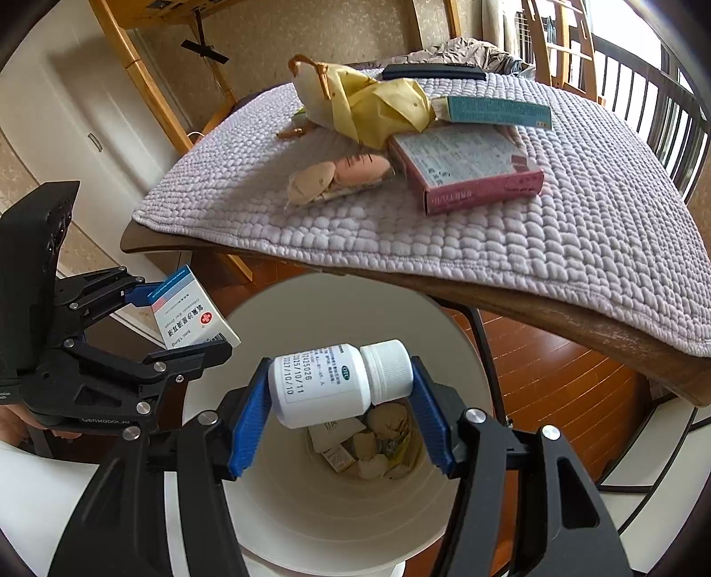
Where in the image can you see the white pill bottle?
column 337, row 384

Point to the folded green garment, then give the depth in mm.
No folded green garment in view, so I can't say.

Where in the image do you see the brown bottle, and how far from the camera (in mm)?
I don't see the brown bottle anywhere in the frame.

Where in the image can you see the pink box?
column 467, row 168

